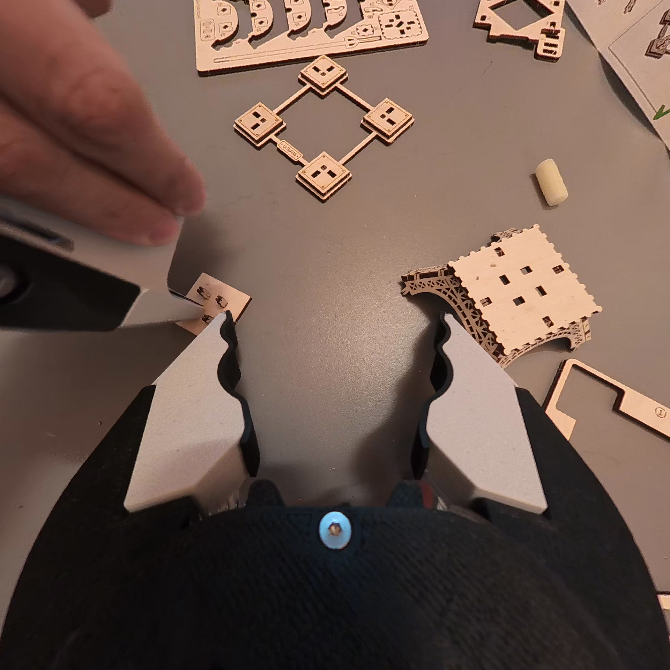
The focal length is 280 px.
From the viewpoint of this photo, the small square wooden plate near (223, 299) is 6.1 inches away.
The z-distance from the camera to the wooden part sheet near (308, 36) is 8.0 inches.
The distance between the camera and the grey table near (326, 246) comes out to 6.4 inches.
The pale cylinder near (551, 183) sits 6.3 inches from the camera.
The z-distance from the camera to the spot at pixel (171, 176) is 3.3 inches.
Along the camera's viewing axis, the spot at pixel (497, 222) is 6.4 inches out.
The distance between the lens and the spot at pixel (303, 50) is 7.8 inches.
Looking at the spot at pixel (236, 256) and the spot at pixel (477, 47), the one further back is the spot at pixel (477, 47).
